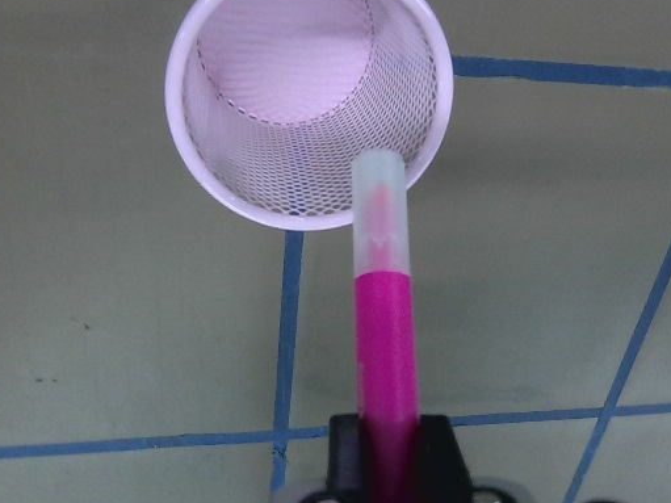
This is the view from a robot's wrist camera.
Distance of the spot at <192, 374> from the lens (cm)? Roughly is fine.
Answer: 36 centimeters
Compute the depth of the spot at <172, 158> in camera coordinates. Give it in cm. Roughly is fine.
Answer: 29 centimeters
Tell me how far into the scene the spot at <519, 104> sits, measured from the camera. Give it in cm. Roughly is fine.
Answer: 31 centimeters
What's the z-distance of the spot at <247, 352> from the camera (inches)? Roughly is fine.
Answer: 14 inches
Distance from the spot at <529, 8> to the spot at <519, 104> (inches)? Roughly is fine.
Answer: 2 inches
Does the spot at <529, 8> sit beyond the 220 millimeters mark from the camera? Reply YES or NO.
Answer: YES
